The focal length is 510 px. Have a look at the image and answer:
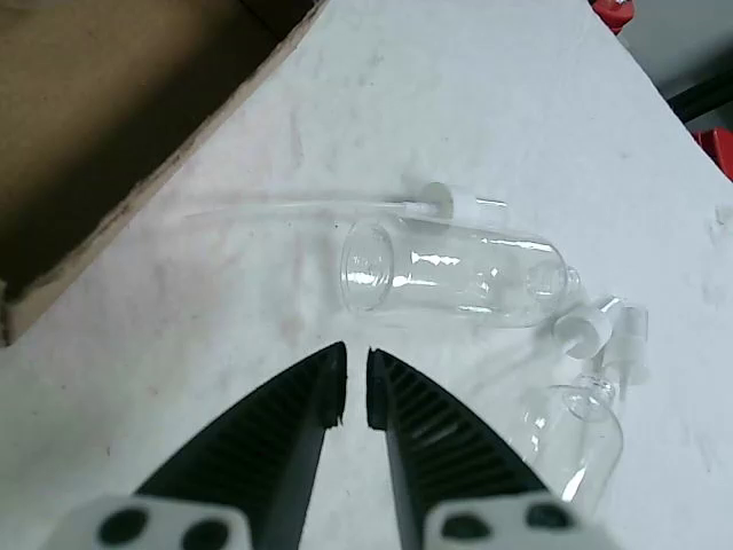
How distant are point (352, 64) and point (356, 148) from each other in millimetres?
42

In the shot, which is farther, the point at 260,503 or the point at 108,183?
the point at 108,183

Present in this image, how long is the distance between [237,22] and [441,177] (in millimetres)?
109

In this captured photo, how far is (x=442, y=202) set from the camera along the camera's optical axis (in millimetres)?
215

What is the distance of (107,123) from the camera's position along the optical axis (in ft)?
0.529

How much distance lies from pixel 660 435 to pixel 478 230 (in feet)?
0.542

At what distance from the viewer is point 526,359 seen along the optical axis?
9.76 inches

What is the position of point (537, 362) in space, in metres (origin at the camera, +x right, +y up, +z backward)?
(0.079, -0.042, -0.252)

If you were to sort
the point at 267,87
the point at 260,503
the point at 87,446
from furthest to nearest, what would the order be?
the point at 267,87 → the point at 87,446 → the point at 260,503

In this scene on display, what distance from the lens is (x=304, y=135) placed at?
0.208 meters

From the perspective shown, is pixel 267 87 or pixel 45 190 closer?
pixel 45 190

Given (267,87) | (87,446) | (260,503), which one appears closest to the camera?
(260,503)

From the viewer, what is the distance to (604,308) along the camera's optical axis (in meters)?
0.287

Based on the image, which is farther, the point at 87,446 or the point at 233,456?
the point at 87,446

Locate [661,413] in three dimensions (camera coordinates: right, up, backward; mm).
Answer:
(166, -80, -302)

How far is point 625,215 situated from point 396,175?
7.35 inches

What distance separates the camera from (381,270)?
0.210 meters

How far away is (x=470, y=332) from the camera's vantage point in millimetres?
231

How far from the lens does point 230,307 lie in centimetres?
17.3

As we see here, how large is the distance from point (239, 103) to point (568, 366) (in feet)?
0.652

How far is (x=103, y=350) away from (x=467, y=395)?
0.463 ft

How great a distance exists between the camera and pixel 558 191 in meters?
0.300

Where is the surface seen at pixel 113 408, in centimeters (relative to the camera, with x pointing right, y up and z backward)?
(-7.4, -3.8, -14.6)
